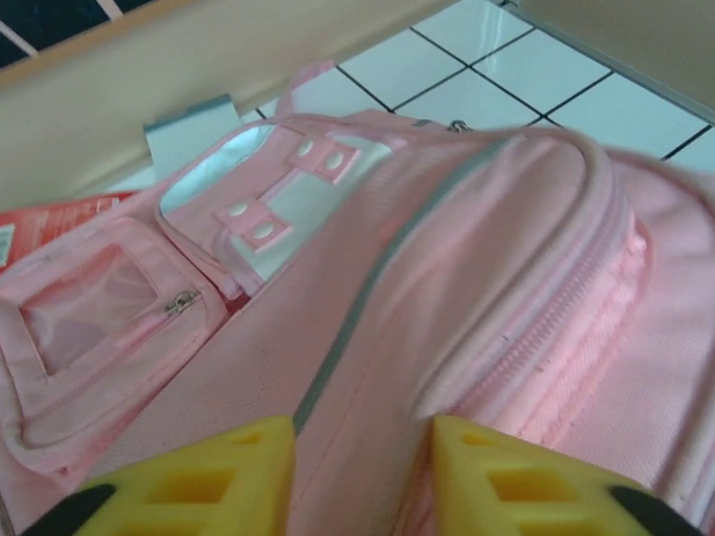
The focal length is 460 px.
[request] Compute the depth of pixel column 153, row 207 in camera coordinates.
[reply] Pixel column 153, row 207 lies at roughly 302 mm from the camera.
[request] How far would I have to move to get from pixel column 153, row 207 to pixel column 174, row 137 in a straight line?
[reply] Pixel column 153, row 207 and pixel column 174, row 137 are 172 mm apart.
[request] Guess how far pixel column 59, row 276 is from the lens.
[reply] Pixel column 59, row 276 has a depth from the camera of 260 mm.
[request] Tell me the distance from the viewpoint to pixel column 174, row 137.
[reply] Pixel column 174, row 137 lies at roughly 443 mm from the camera.
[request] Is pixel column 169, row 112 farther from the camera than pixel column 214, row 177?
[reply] Yes
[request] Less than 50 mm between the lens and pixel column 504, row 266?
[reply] No
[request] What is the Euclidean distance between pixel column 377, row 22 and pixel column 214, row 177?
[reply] distance from pixel column 377, row 22 to pixel column 214, row 177 is roughly 323 mm
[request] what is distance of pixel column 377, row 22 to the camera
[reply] Pixel column 377, row 22 appears at a camera distance of 525 mm.
